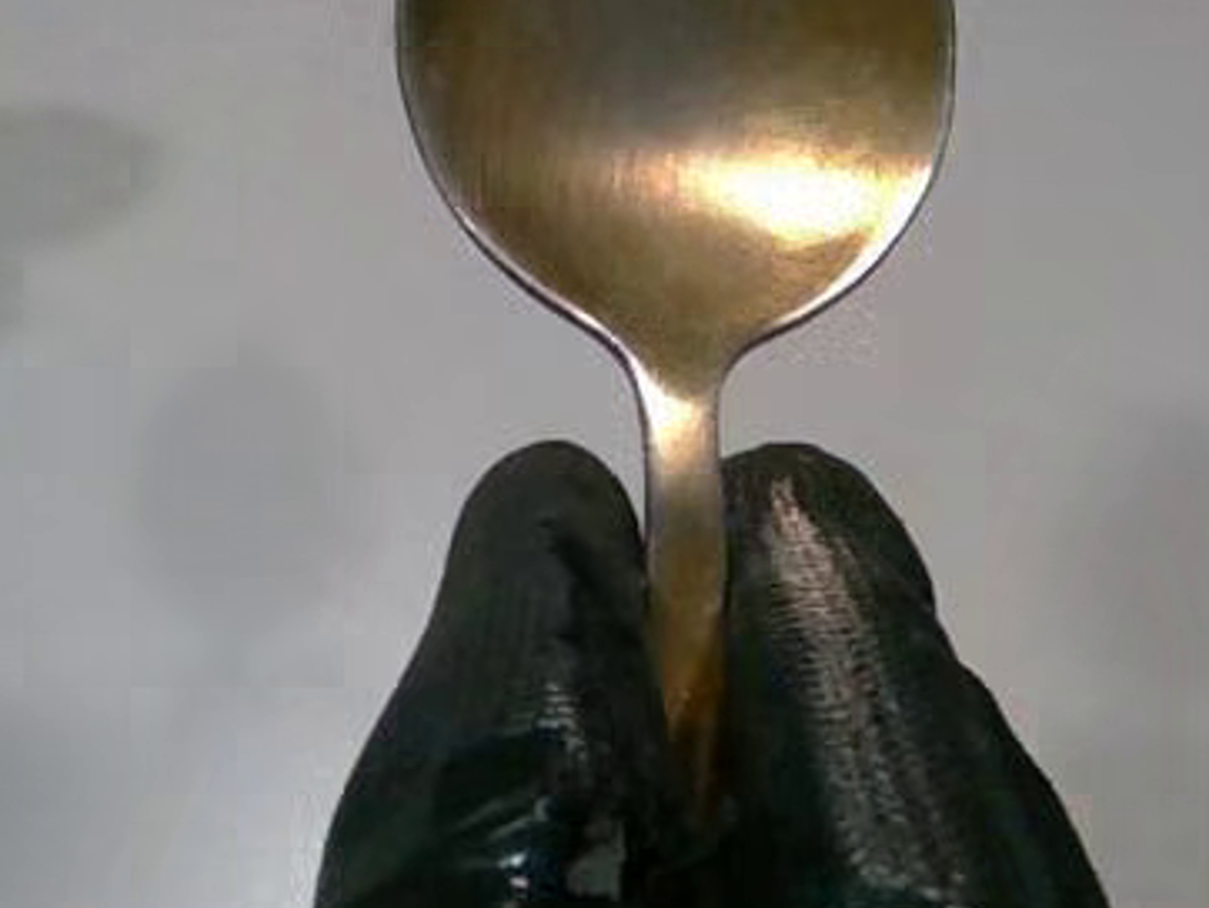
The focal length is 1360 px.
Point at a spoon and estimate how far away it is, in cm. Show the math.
Position in the image: (672, 25)
Endpoints: (483, 246), (955, 34)
Size in the image = sqrt((955 - 483)^2 + (246 - 34)^2) = 517 px
Physical size ≈ 4.4 cm
Depth = focal length * physical size / size in the image = 1360 * 4.4 / 517 = 11.6 cm
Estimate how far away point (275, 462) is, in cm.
27.0
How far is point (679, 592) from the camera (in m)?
0.093
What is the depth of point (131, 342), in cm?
30.3
